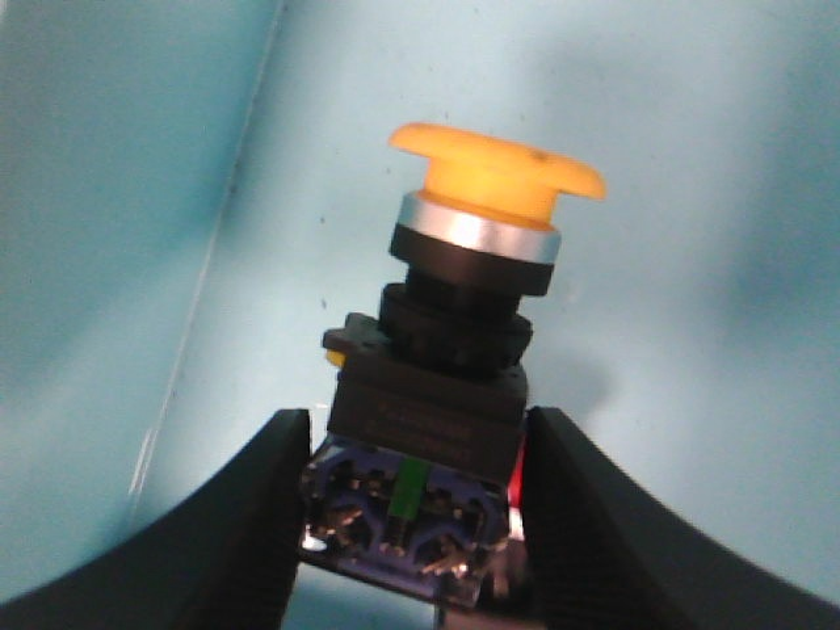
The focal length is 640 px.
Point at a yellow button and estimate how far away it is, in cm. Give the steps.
Pixel: (503, 180)
Opposite edges: (485, 214), (504, 140)
Apparent span = √((504 − 485)² + (214 − 140)²) = 76 px
Actual span ≈ 1.2 cm
Distance = focal length × actual span / apparent span = 640 × 1.2 / 76 = 10.1 cm
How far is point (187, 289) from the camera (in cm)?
19.8
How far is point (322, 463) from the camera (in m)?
0.091
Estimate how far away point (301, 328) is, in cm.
20.2
